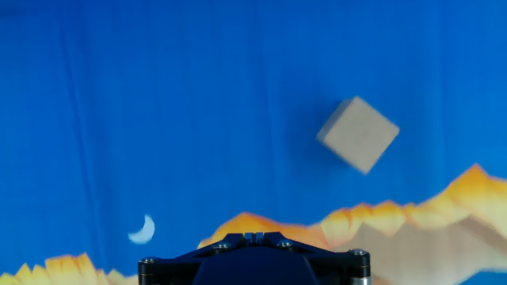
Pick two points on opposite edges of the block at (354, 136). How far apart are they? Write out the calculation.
Actual span ≈ 6.1 cm
Edge pixels: (340, 156), (375, 110)
Apparent span = √((375 - 340)² + (156 - 110)²) = 58 px
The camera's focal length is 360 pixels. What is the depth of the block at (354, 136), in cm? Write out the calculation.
Distance = focal length · actual span / apparent span = 360 · 6.1 / 58 = 37.9 cm
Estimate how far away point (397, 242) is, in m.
0.451
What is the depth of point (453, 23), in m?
0.431
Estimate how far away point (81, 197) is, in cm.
45.6
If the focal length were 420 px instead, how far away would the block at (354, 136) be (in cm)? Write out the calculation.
Distance = focal length · actual span / apparent span = 420 · 6.1 / 58 = 44.2 cm
